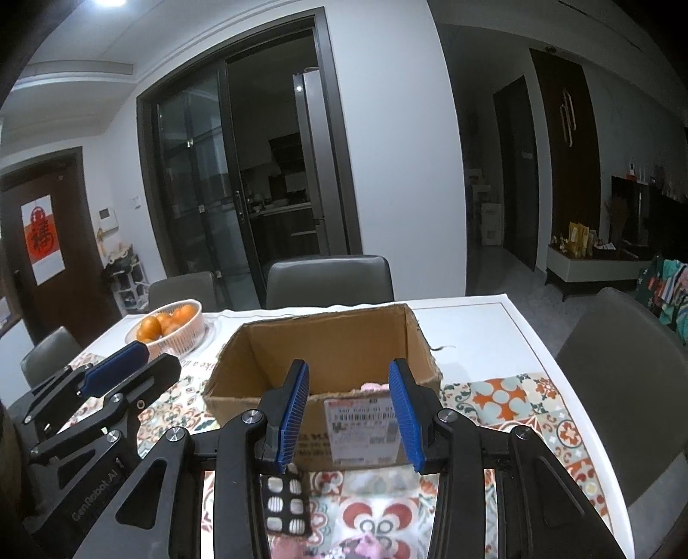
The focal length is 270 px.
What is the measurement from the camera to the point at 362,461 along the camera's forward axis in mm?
262

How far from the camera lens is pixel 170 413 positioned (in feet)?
1.249

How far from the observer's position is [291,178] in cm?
340.8

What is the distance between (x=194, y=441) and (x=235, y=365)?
261 millimetres

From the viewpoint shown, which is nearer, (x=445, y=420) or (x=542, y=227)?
(x=445, y=420)

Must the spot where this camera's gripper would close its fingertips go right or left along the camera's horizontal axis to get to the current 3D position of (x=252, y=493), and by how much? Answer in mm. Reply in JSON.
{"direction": "left", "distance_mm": 25}

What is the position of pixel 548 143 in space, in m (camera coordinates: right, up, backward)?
(1.736, 1.317, -1.503)

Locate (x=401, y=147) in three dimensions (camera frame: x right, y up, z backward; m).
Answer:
(0.272, 0.751, -1.167)

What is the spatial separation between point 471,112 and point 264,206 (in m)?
3.221

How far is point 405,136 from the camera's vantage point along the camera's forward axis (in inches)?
44.86

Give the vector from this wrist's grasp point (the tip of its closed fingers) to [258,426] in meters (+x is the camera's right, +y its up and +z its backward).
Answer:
(-0.029, -0.005, 0.056)

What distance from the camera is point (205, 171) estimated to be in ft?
4.815

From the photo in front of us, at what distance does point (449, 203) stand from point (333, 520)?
1.386 metres

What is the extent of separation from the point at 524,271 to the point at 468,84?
248.2cm

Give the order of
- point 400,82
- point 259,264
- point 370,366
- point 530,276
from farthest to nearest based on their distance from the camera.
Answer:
1. point 530,276
2. point 259,264
3. point 400,82
4. point 370,366

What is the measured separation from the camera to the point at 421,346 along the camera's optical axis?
26.5cm

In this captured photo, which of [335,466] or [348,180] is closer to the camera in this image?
[335,466]

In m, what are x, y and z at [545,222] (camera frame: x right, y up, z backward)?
(1.856, 0.696, -1.906)

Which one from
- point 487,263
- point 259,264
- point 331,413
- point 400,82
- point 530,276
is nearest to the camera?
point 331,413

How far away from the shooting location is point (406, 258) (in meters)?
1.430

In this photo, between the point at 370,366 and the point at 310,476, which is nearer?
the point at 310,476

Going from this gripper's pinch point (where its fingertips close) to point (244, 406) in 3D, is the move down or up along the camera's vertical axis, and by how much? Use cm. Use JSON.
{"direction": "down", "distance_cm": 6.4}

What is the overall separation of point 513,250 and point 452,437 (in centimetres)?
346.1

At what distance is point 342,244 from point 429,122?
2.844 feet

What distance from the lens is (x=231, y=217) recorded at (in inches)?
63.04

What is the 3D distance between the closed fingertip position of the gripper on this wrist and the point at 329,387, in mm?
282

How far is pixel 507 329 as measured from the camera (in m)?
0.475
